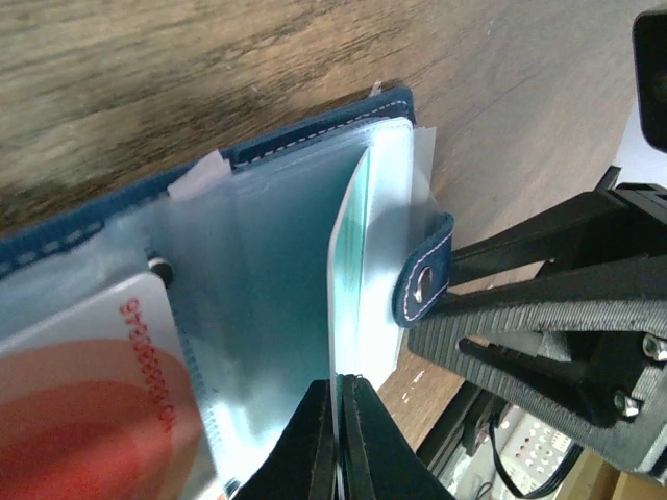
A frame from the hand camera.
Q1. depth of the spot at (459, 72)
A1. 128 millimetres.

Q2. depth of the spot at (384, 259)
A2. 115 millimetres.

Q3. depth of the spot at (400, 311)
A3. 114 millimetres.

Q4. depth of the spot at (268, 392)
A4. 101 millimetres.

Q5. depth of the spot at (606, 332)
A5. 121 millimetres.

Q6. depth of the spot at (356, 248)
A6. 107 millimetres.

